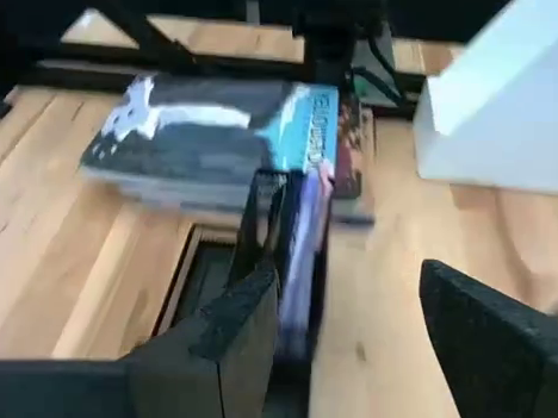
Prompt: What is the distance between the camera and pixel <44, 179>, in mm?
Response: Maybe 386 mm.

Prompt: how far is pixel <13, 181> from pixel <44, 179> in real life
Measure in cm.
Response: approx 2.7 cm

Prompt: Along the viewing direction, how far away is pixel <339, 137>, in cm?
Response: The depth is 37.5 cm.

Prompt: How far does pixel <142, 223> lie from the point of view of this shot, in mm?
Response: Somewhere near 355 mm.

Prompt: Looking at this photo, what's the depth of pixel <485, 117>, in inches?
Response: Somewhere near 12.5 in.

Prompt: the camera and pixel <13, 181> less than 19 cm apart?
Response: Nope.

